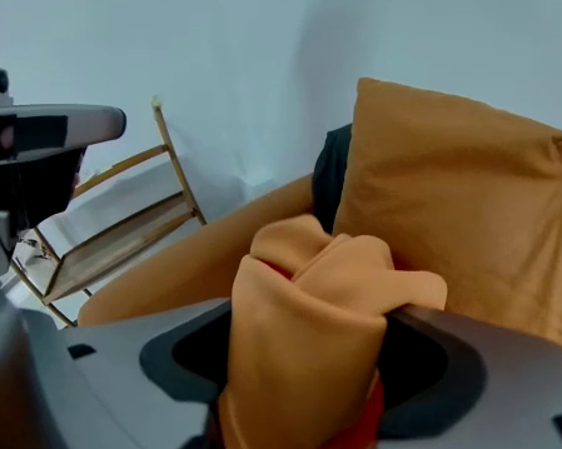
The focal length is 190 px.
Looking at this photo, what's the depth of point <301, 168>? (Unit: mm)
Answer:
~576 mm
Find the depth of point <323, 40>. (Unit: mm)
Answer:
~284 mm
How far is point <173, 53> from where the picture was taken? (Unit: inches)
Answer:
~21.0 in
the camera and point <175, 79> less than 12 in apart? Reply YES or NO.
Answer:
NO
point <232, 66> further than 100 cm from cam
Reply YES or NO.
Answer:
NO
